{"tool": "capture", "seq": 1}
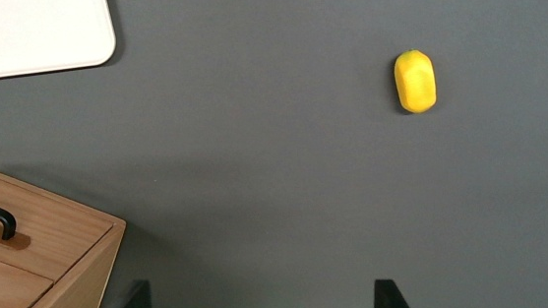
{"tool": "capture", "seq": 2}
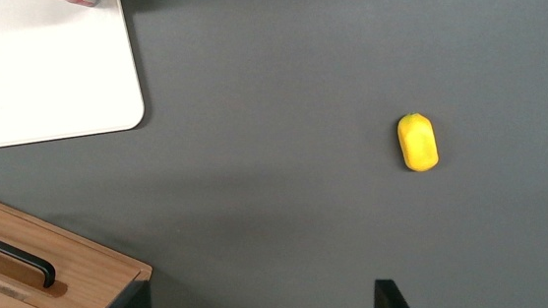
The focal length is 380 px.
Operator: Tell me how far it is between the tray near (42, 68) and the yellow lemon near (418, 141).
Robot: 0.566 m
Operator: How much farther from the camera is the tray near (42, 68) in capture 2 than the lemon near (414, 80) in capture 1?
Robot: 0.102 m
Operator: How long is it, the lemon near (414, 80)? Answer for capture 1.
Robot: 0.079 m
